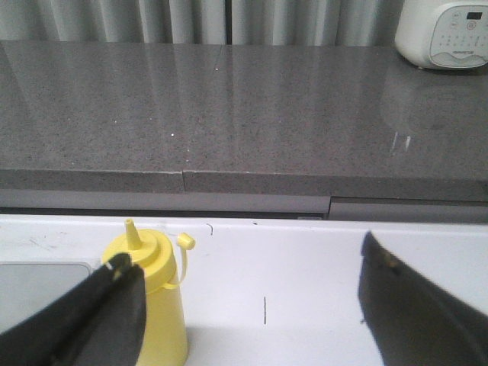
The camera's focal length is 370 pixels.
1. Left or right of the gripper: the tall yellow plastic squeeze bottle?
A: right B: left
B
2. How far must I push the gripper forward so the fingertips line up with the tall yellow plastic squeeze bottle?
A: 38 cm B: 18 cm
B
